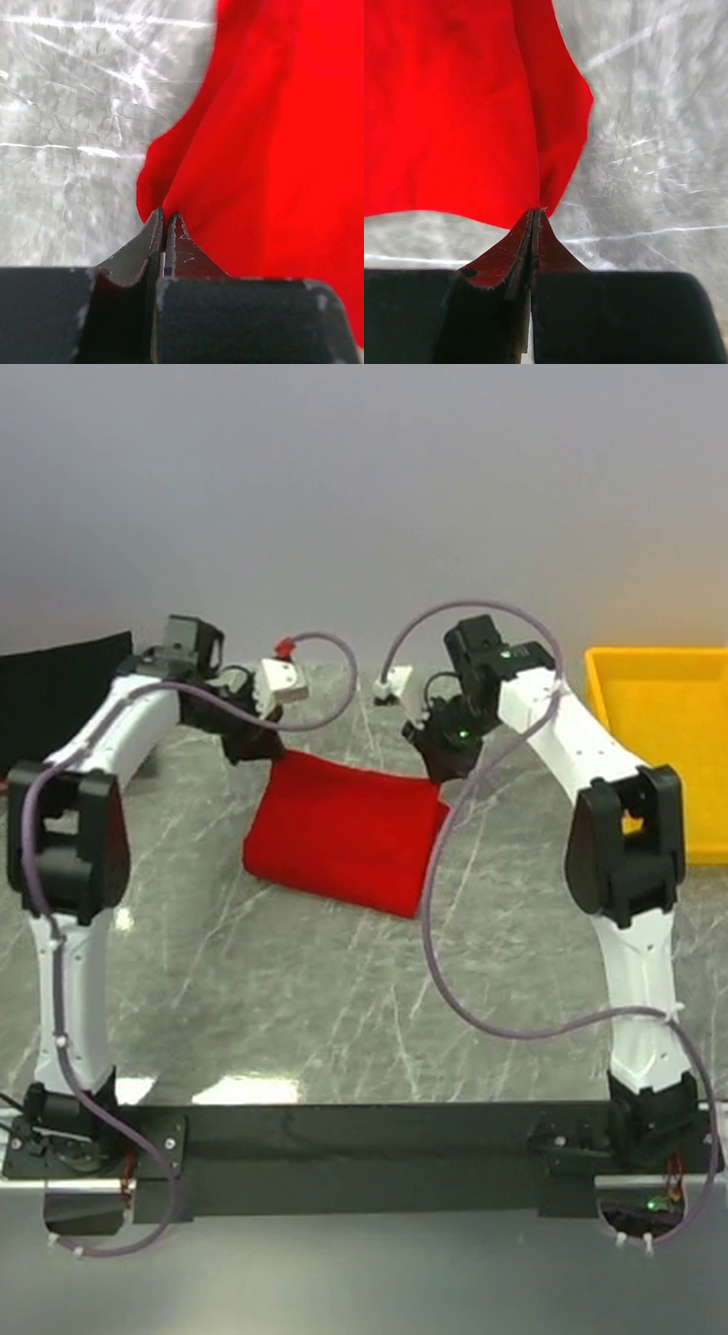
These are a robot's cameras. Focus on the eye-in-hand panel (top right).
farther from camera: the red cloth at column 418, row 114 or point column 393, row 254? Point column 393, row 254
From the camera, how far is point column 611, row 300, in cm? No need to be exact. 3cm
is point column 555, row 220 further away than 40cm from cam
Yes or no? No
